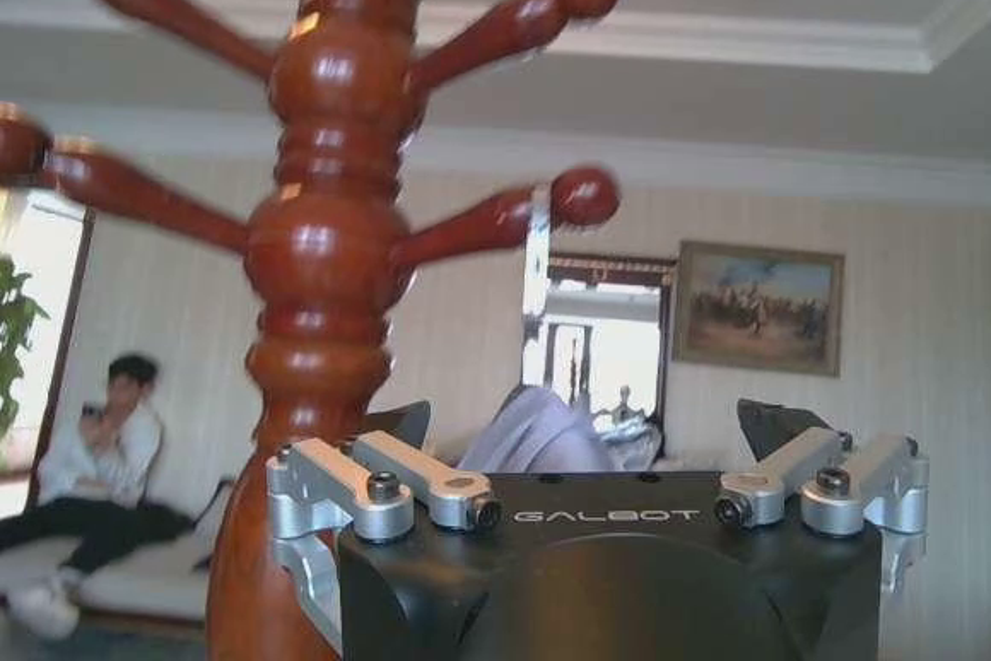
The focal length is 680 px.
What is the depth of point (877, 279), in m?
3.357
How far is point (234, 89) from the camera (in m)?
3.206
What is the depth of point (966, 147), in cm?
321.9
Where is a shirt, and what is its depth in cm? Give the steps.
Position in the image: (123, 465)
Edge pixels: (49, 450), (155, 455)
Span in the image = sqrt((155 - 49)^2 + (455 - 450)^2) = 106 px
True span: about 48.4 cm
Distance = focal length * true span / span in the image = 680 * 48.4 / 106 = 310.5 cm
